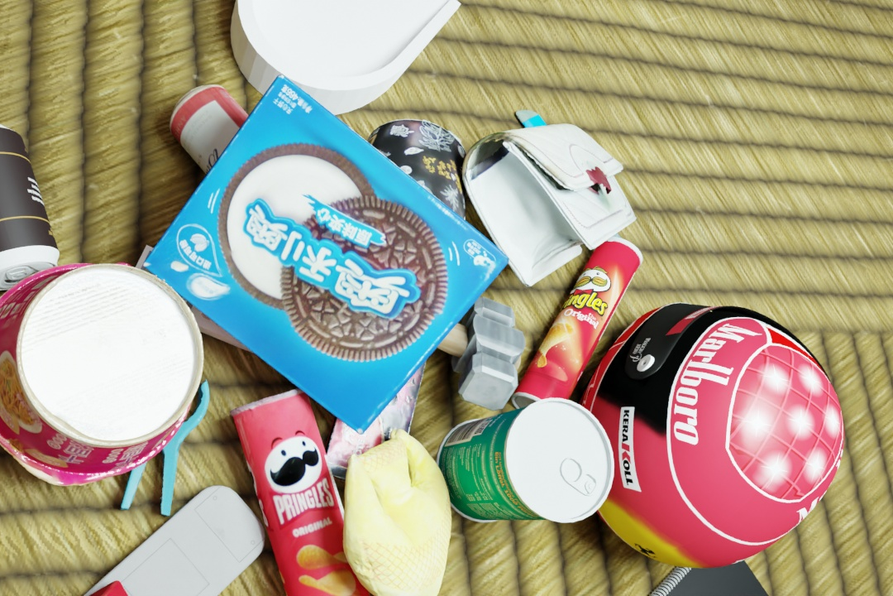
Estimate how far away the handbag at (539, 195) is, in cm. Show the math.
Opposite edges: (495, 133), (571, 260)
Physical span across the view ≈ 14.8 cm
Span in pixels = √((571 − 495)² + (260 − 133)²) = 148 px
Focal length ≈ 760 px
Depth = focal length × physical span / span in pixels = 760 × 14.8 / 148 = 76.0 cm
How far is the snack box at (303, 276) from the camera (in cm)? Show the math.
Opposite edges: (213, 163), (439, 345)
Physical span across the view ≈ 24.3 cm
Span in pixels = √((439 − 213)² + (345 − 163)²) = 290 px
Depth = focal length × physical span / span in pixels = 760 × 24.3 / 290 = 63.7 cm
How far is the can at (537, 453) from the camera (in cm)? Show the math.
Opposite edges: (437, 459), (613, 459)
Physical span across the view ≈ 15.8 cm
Span in pixels = 613 − 437 = 176 px
Depth = focal length × physical span / span in pixels = 760 × 15.8 / 176 = 68.2 cm
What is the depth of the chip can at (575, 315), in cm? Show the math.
Opposite edges: (618, 236), (522, 407)
Physical span across the view ≈ 20.5 cm
Span in pixels = √((618 − 522)² + (407 − 236)²) = 196 px
Depth = focal length × physical span / span in pixels = 760 × 20.5 / 196 = 79.5 cm
